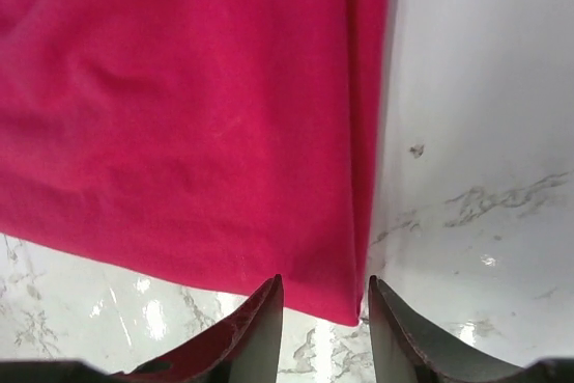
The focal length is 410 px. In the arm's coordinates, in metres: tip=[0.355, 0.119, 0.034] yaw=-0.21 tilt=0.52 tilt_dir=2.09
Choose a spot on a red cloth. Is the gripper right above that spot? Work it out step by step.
Red cloth: pixel (190, 124)
Going straight down, the gripper lands at: (336, 272)
Offset right in the picture: about -0.059 m
Offset up in the picture: about 0.053 m
Picture right, in the arm's axes = (cos(yaw), sin(yaw)) = (cos(-0.21), sin(-0.21)) = (0.978, -0.208)
Picture up, in the arm's axes = (-sin(yaw), cos(yaw)) = (0.208, 0.978)
Move = offset right * picture right + offset up * picture up = -0.059 * (0.978, -0.208) + 0.053 * (0.208, 0.978) = (-0.047, 0.064) m
Goal = tip + move = (0.355, 0.119) + (-0.047, 0.064) = (0.308, 0.183) m
Distance to move = sqrt((-0.047)^2 + 0.064^2) = 0.079 m
Lined up (within 0.02 m)? 0.079 >= 0.02, so no
